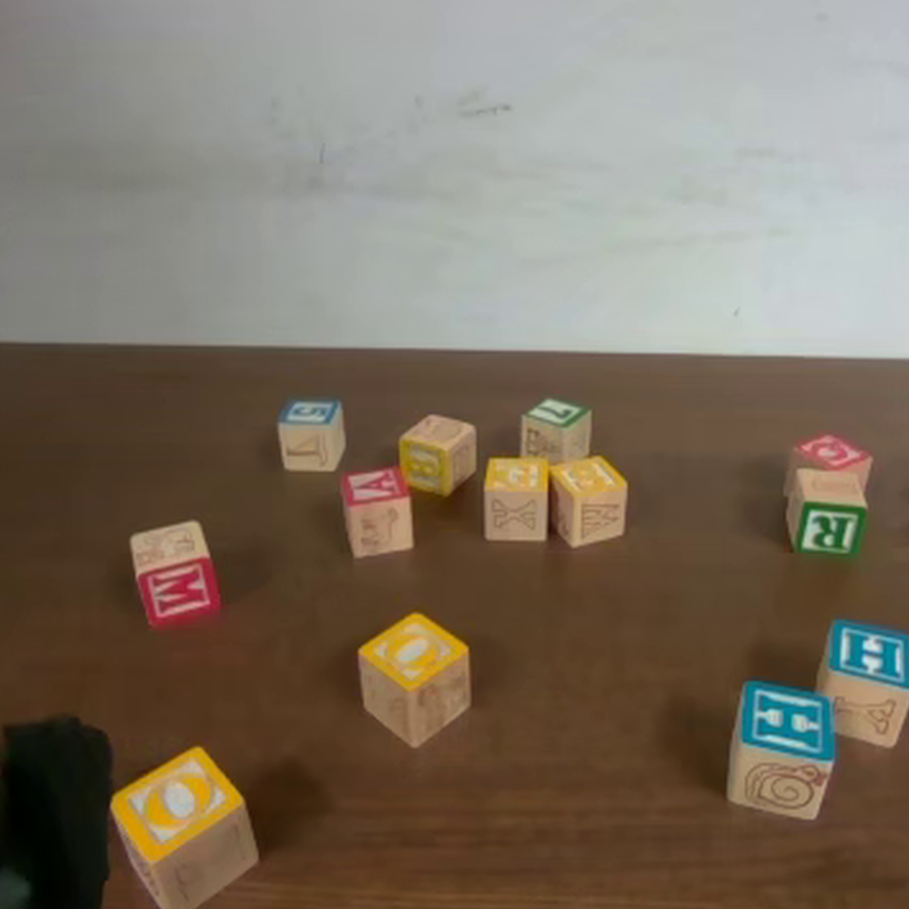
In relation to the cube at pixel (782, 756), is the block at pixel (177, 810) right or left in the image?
left

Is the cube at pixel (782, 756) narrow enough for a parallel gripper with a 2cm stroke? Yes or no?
No

